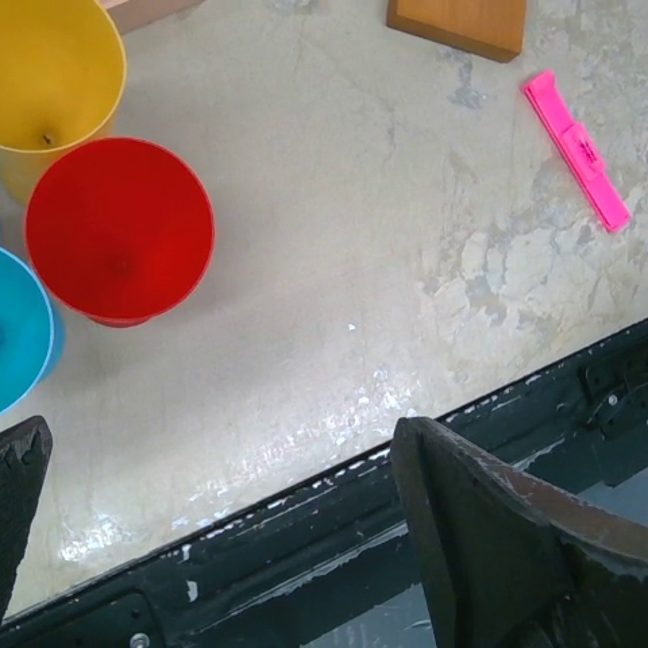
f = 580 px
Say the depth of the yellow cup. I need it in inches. ~12.0 inches
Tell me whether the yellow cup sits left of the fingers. yes
